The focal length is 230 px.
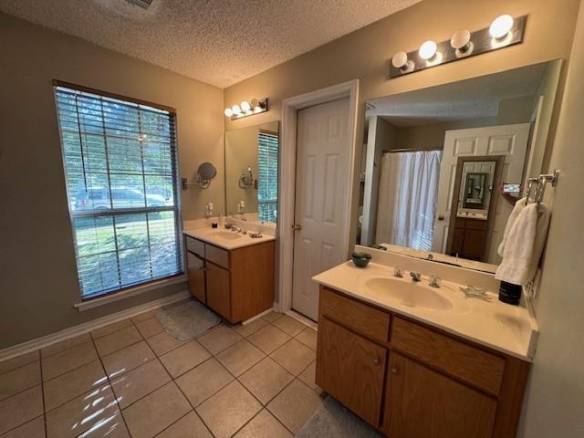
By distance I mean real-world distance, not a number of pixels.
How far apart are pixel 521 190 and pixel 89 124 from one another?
3020 millimetres

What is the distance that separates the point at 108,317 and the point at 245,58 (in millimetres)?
2696

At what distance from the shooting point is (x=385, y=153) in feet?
5.26

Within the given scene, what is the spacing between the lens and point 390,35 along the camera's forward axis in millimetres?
1480

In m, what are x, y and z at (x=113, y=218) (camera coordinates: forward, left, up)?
(2.16, 1.66, 0.00)

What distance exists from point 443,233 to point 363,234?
1.66 ft

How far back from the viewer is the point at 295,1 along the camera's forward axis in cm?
138

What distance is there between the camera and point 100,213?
208 centimetres

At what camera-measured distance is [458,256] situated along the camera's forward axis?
138 centimetres

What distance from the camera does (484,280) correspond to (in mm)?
1269

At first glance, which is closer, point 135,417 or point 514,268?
point 514,268

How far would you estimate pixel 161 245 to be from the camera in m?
2.53

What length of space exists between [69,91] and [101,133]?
34 centimetres

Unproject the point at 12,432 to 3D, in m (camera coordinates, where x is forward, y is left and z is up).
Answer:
(1.26, 1.51, -1.15)

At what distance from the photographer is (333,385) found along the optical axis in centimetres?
139

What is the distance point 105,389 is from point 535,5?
125 inches

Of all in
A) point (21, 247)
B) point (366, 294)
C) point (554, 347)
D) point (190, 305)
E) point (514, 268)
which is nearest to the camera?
point (554, 347)

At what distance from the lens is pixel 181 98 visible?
2.41 meters

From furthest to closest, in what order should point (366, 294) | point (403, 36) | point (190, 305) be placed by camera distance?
point (190, 305), point (403, 36), point (366, 294)

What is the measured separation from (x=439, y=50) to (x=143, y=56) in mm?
2331

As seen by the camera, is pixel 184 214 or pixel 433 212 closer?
pixel 433 212

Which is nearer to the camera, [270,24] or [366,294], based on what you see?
[366,294]

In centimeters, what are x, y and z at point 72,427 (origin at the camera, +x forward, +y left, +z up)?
(130, 123, -117)
